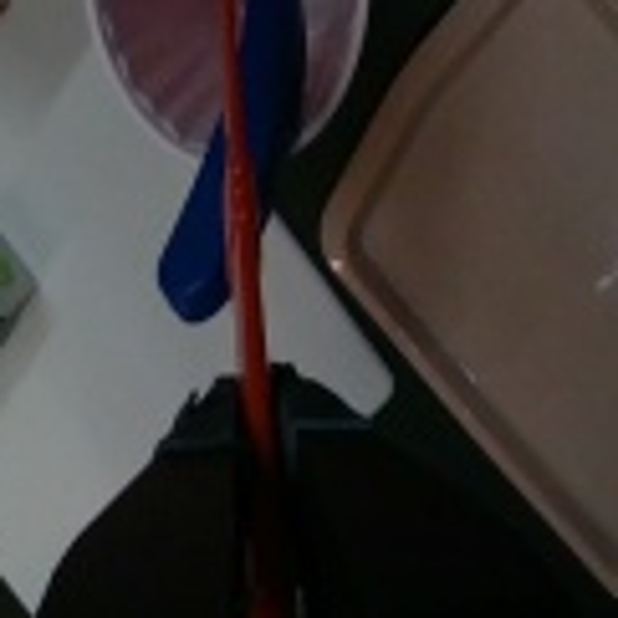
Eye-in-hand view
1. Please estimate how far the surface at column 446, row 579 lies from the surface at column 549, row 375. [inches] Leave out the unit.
12.7
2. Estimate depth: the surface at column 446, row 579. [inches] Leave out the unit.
3.2
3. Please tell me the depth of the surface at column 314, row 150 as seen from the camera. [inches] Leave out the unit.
14.9
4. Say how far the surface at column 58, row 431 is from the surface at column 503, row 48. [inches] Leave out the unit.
11.4
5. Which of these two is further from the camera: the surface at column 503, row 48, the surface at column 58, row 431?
surface at column 58, row 431
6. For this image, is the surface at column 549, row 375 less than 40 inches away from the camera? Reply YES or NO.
YES
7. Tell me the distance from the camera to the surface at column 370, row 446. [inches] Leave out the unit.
4.2
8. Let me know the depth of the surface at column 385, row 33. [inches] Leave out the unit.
14.1
